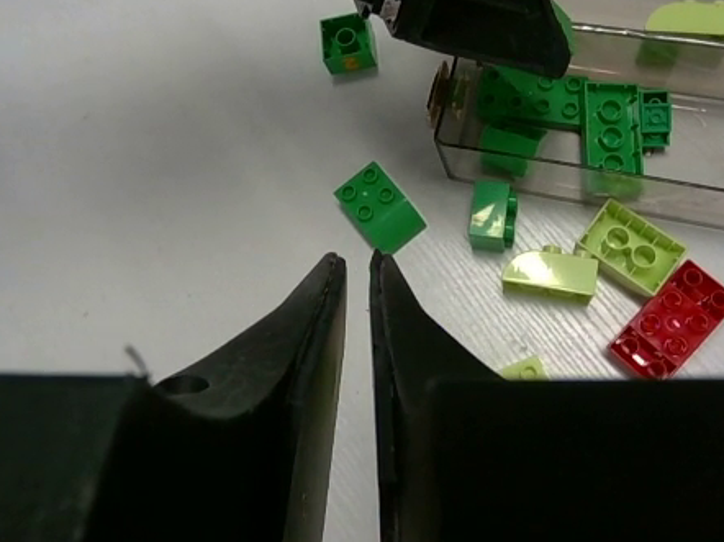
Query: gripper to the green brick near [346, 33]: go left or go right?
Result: left
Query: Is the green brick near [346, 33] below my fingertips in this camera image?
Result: no
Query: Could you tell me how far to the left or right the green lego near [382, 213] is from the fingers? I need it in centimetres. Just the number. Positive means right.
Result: 0.4
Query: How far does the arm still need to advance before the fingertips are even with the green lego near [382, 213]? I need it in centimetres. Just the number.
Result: 14.7
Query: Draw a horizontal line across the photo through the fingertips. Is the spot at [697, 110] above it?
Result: yes
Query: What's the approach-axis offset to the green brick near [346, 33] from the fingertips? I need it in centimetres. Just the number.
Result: 26.4
